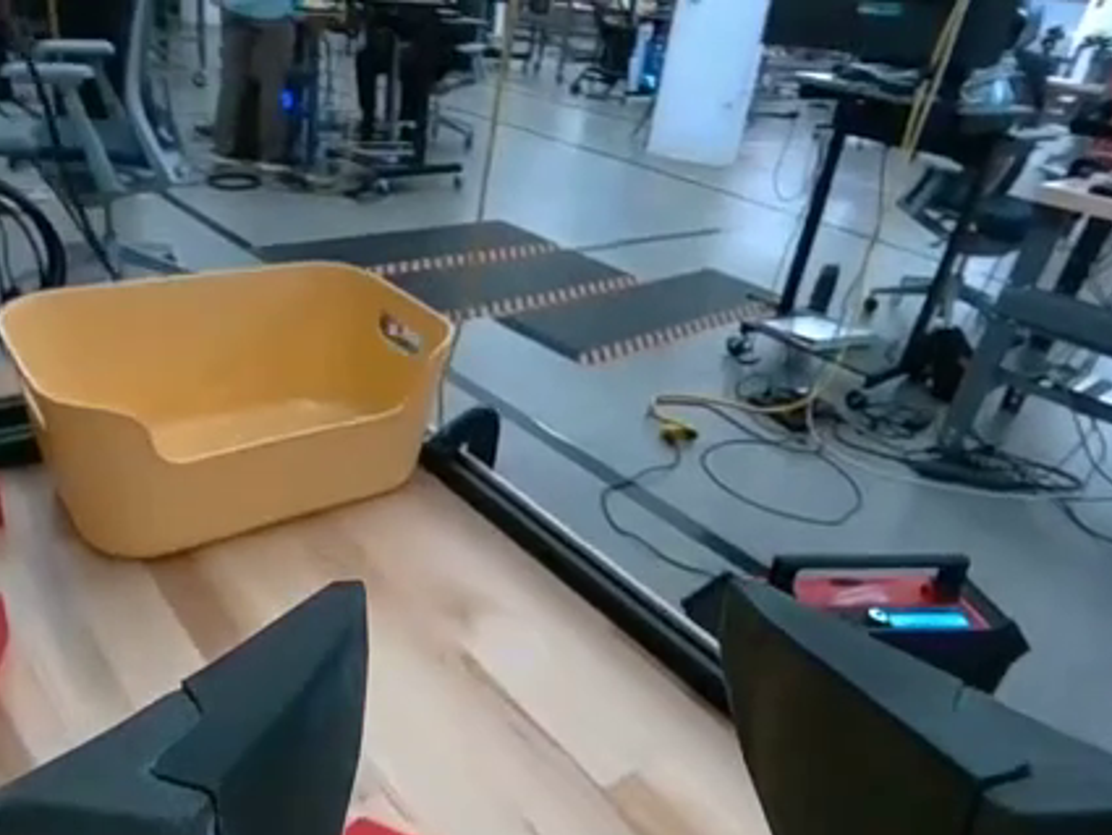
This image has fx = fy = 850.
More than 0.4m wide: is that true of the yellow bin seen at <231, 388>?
no
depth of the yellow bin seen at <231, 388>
67.6cm
